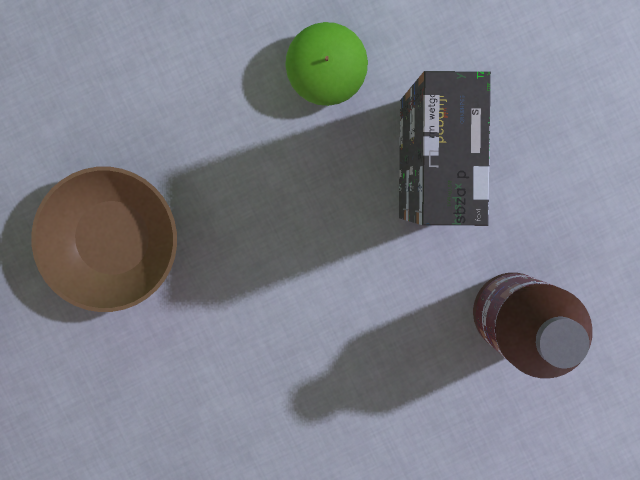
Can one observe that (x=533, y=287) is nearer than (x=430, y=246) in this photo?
Yes

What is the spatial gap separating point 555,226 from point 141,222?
1.038 ft

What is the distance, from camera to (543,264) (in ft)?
2.79

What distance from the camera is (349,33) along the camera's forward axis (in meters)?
0.80

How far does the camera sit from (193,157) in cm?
84.7

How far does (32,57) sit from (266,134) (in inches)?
7.38

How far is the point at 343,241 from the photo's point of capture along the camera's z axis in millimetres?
850

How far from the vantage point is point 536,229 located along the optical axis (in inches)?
33.43

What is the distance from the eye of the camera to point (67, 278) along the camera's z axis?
2.734 feet

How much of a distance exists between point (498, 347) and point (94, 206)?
12.72 inches

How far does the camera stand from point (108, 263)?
0.85 m

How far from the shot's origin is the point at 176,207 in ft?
2.79

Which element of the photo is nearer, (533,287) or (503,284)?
(533,287)

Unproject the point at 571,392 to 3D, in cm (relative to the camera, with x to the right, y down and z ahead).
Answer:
(19.4, 11.7, 85.4)

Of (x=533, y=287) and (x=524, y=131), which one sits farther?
(x=524, y=131)

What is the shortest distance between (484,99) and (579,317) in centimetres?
15.8

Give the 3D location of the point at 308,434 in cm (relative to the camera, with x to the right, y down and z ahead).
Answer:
(-0.9, 15.0, 85.6)
